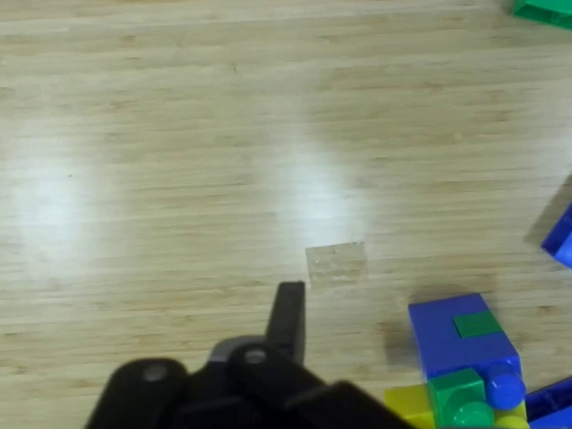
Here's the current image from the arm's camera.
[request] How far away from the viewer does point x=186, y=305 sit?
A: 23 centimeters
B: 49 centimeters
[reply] B
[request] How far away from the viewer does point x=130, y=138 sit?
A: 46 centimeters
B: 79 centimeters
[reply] A
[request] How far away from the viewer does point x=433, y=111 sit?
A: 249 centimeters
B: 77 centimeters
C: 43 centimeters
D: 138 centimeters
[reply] C
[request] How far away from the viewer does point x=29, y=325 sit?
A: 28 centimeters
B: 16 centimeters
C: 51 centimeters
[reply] C
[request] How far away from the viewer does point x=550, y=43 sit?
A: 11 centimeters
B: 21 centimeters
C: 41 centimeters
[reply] C
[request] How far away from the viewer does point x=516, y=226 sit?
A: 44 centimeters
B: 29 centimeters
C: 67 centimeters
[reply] A
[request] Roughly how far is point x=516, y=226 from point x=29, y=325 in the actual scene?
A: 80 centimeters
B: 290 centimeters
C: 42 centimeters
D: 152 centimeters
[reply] C
